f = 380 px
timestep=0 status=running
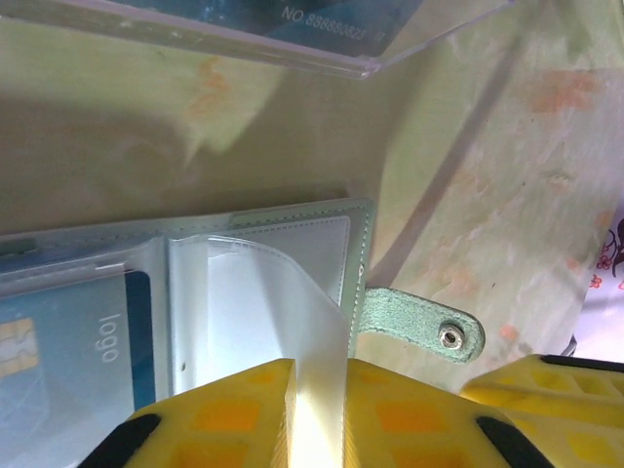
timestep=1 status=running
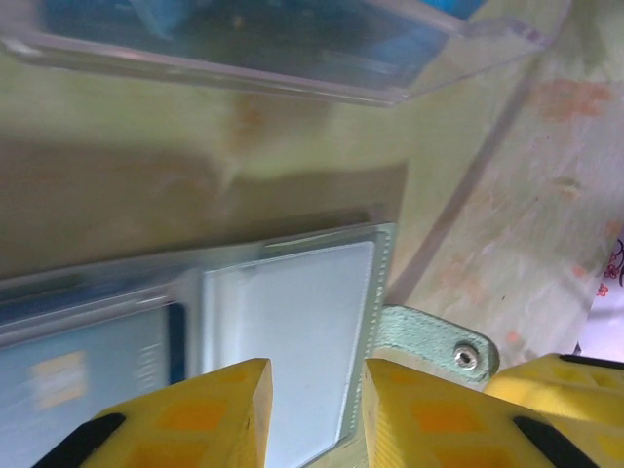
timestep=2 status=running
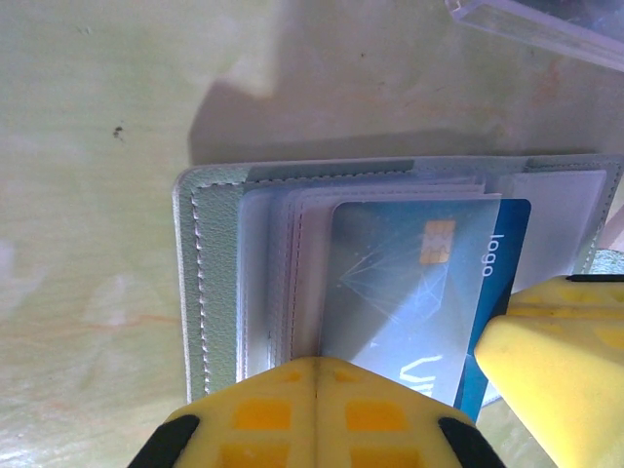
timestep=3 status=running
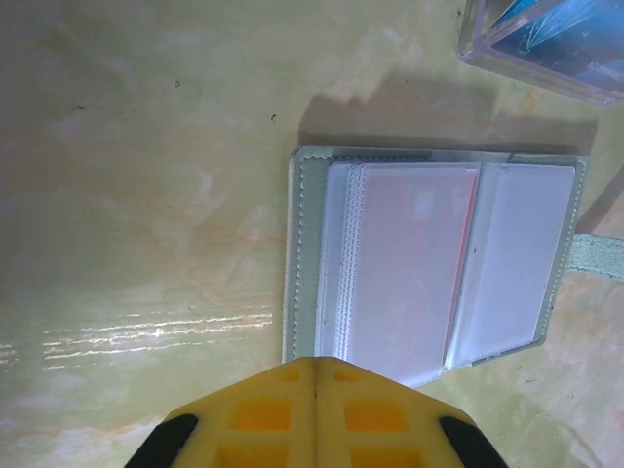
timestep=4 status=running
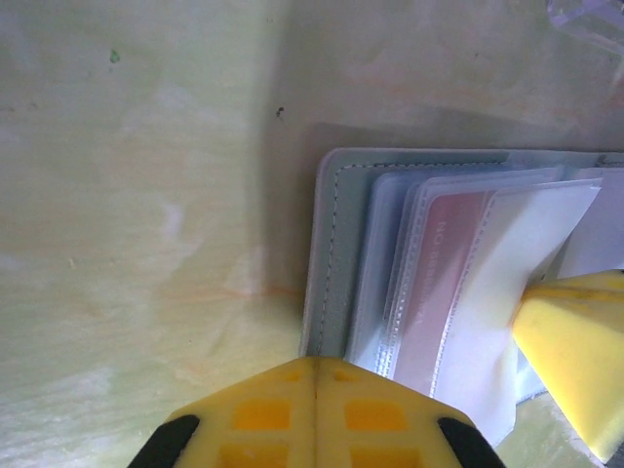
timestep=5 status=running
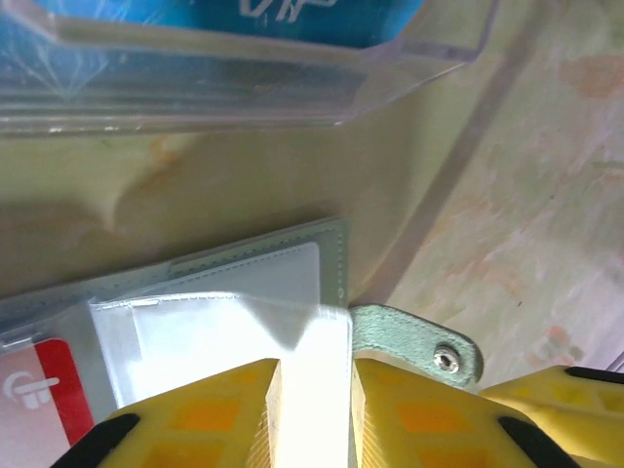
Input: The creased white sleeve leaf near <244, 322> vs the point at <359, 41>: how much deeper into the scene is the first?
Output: 34 millimetres
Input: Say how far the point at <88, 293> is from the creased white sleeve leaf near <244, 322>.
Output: 43 millimetres
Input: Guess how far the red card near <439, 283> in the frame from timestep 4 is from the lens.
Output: 99 millimetres
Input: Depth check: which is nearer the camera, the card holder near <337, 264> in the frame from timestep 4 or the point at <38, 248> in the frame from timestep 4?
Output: The point at <38, 248> in the frame from timestep 4
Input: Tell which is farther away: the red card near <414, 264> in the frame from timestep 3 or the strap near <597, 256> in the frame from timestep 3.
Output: The strap
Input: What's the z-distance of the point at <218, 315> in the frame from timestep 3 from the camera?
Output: 126 millimetres
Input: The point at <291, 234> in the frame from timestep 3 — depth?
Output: 128 millimetres
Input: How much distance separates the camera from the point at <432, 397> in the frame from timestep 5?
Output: 71 millimetres
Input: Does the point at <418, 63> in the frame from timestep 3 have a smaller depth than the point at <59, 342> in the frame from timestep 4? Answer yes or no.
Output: No
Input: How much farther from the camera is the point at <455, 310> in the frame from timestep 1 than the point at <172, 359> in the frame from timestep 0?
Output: 125 millimetres
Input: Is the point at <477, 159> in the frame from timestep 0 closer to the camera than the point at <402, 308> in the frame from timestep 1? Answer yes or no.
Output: No
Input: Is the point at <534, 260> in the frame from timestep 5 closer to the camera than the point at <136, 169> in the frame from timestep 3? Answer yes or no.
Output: No
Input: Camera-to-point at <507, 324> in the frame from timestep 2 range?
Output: 99 millimetres
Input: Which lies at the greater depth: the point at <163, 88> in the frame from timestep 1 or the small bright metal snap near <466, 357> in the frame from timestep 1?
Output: The small bright metal snap near <466, 357> in the frame from timestep 1
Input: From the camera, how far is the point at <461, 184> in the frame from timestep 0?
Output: 193 millimetres
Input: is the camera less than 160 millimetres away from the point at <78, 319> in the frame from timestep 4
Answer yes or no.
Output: Yes
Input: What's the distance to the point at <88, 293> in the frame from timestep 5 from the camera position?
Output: 91 millimetres
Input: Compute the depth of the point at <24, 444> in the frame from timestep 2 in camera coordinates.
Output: 78 millimetres
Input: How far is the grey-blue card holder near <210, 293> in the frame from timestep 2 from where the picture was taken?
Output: 83 millimetres
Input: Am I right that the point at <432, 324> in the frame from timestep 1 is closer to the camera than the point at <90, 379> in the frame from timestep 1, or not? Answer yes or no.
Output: No
